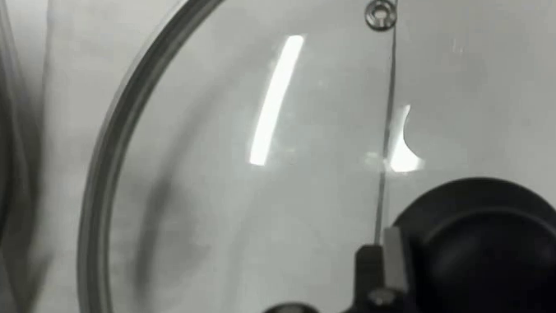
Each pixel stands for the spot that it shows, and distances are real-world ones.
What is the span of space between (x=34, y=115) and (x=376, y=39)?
0.489ft

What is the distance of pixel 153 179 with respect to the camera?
0.267 metres

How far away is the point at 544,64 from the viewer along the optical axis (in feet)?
0.904

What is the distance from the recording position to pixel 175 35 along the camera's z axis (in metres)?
0.207

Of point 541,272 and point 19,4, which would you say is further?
point 19,4

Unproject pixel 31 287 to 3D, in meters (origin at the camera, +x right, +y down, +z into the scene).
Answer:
(-0.101, 0.056, 0.270)

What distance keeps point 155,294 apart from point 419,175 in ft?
0.410

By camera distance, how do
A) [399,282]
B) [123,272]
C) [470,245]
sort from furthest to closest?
[123,272], [470,245], [399,282]

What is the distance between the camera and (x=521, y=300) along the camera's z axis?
5.85 inches

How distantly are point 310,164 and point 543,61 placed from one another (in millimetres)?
122

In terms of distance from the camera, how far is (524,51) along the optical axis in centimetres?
27.6

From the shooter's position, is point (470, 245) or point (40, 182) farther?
point (40, 182)

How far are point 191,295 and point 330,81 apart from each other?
0.362ft

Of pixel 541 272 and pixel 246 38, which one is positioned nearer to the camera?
pixel 541 272

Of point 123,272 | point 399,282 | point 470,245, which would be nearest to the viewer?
point 399,282

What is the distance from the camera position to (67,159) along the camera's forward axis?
27.1 centimetres

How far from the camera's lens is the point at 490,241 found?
0.151 metres

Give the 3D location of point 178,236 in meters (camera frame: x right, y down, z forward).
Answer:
(-0.042, 0.034, 0.265)

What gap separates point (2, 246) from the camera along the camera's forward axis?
273 millimetres

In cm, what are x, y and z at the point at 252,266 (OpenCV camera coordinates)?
(-1.1, 4.8, 26.3)

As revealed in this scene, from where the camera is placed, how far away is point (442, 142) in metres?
0.270

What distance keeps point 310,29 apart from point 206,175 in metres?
0.079
